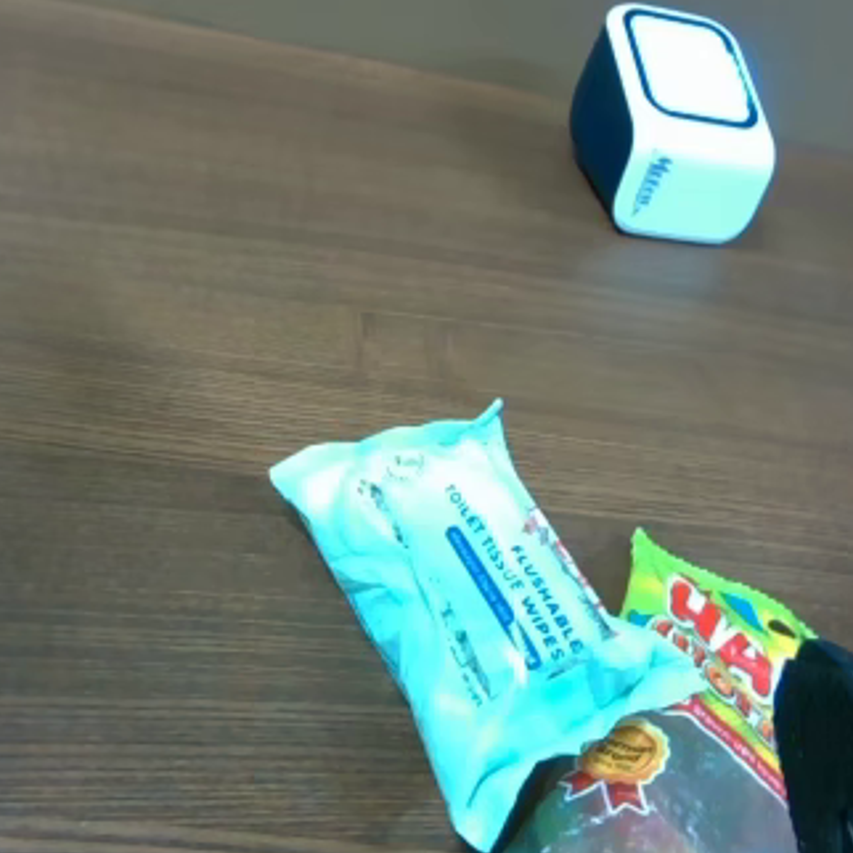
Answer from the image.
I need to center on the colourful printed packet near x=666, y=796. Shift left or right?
right
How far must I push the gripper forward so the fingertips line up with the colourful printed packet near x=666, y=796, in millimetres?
77
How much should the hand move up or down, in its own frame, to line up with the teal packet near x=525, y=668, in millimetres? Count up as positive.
-89
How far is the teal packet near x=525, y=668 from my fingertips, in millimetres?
139
